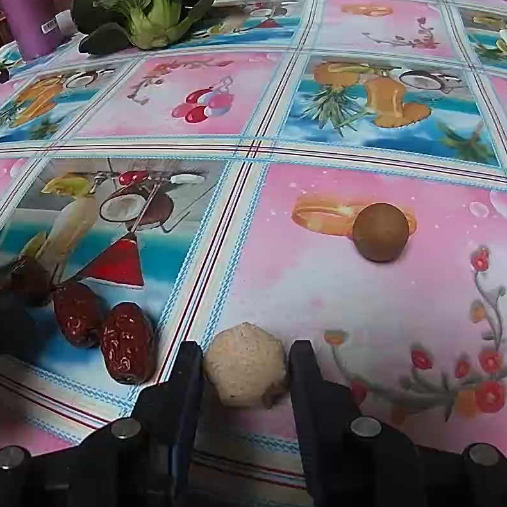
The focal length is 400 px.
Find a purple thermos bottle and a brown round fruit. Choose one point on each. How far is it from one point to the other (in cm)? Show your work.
Purple thermos bottle: at (34, 12), depth ~ 38.1 cm
Brown round fruit: at (379, 226), depth ~ 13.8 cm
Gap in the image plane ~ 43.1 cm
Depth gap = 38.1 - 13.8 = 24.3 cm
Total distance = sqrt(gap in the image plane**2 + depth gap**2) = sqrt(43.1**2 + 24.3**2) = 49.5 cm
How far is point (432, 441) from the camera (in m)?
0.104
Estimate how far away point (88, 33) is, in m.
0.332
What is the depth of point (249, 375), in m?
0.111
